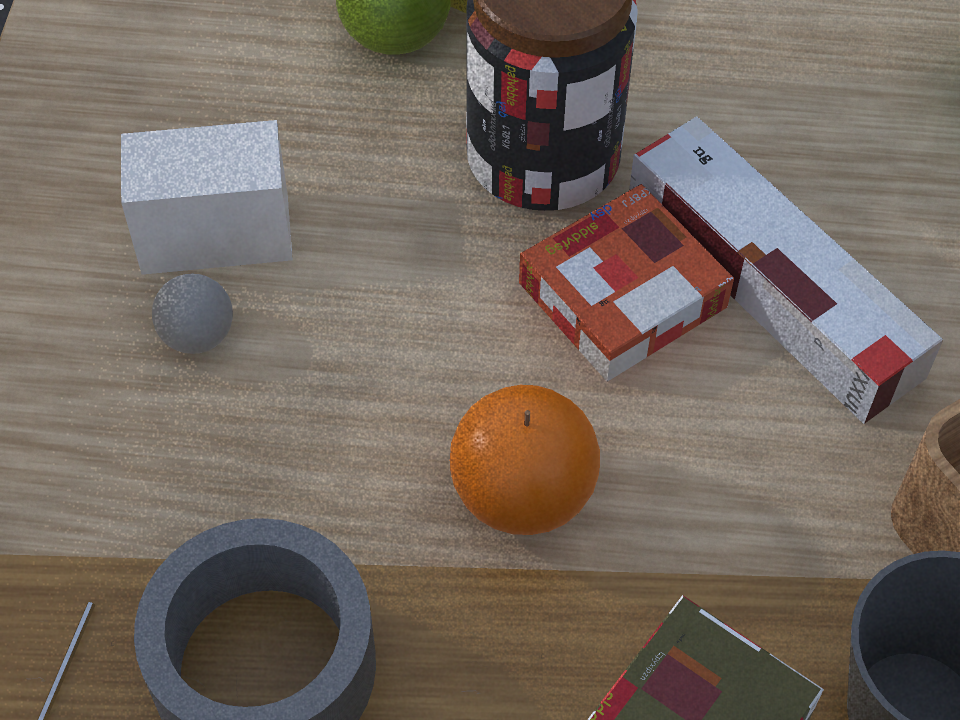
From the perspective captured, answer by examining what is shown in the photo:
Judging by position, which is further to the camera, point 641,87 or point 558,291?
point 641,87

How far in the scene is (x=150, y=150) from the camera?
2.762ft

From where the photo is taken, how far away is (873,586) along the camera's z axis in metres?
0.692

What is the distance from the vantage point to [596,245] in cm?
85.2

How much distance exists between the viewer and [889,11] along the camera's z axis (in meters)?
0.983

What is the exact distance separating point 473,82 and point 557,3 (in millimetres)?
68

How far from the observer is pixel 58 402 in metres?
0.831

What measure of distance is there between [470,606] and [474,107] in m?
0.263

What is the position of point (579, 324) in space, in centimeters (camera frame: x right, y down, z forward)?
(5.0, -1.8, 83.1)

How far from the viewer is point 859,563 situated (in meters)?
0.784

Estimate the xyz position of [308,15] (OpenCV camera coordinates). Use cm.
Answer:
(-10.2, -20.5, 97.9)

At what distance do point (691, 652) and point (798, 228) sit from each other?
0.319 m

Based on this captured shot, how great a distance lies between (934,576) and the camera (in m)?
0.710

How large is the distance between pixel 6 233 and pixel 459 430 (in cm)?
29.3

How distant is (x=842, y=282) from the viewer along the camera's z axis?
0.828m

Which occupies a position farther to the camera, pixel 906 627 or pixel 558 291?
pixel 558 291

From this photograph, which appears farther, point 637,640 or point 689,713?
point 637,640

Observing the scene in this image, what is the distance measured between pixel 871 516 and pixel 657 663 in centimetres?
24.4

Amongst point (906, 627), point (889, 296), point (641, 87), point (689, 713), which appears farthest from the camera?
point (641, 87)

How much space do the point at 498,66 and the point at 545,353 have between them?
0.148m

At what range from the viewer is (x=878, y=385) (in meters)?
0.795

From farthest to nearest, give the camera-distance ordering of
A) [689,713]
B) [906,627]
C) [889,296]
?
[889,296]
[906,627]
[689,713]

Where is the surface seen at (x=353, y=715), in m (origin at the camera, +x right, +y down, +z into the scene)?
(-0.056, 0.157, 0.727)
